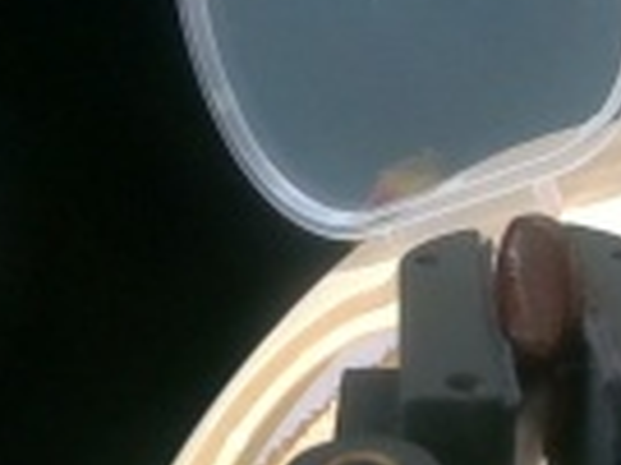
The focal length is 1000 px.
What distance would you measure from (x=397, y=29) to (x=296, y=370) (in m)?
0.105

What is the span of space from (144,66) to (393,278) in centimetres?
122.1

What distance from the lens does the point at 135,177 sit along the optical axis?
1.418 m

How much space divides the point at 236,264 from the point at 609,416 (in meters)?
1.414

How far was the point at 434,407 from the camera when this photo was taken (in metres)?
0.079

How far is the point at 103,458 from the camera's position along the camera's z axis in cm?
134.7

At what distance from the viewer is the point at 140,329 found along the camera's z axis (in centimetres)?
139.7

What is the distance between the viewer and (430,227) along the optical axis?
268 mm

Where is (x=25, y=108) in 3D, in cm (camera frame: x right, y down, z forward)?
(-36.1, -15.9, 134.2)

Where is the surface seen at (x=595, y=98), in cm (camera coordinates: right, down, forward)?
(6.1, -2.8, 20.8)

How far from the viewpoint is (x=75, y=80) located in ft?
4.552

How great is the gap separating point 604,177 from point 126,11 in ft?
4.242

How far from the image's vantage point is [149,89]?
1.446m

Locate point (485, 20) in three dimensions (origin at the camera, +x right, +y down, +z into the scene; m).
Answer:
(0.041, -0.049, 0.229)

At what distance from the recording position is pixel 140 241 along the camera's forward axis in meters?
1.413

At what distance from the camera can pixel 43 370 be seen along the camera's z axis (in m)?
1.320
